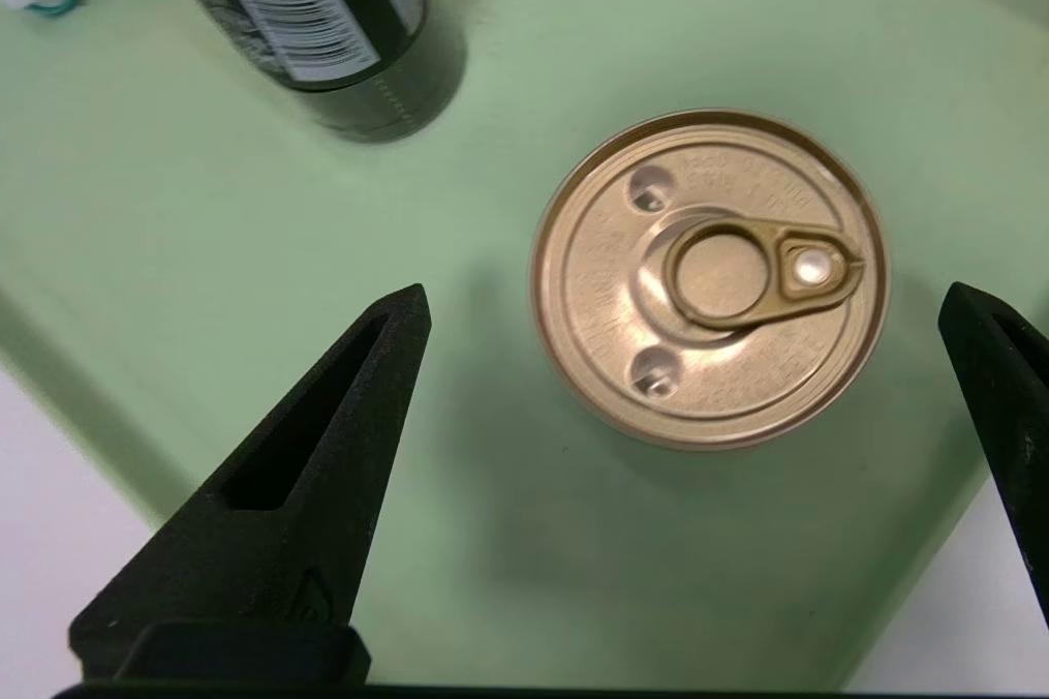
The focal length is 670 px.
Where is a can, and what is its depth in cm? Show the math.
Pixel: (711, 277)
Endpoints: (531, 279), (889, 279)
Apparent size = 889 - 531 = 358 px
True size ≈ 6.6 cm
Depth = focal length * true size / apparent size = 670 * 6.6 / 358 = 12.4 cm
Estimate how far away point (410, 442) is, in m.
0.161
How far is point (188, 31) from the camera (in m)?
0.204
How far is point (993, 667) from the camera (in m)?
0.134
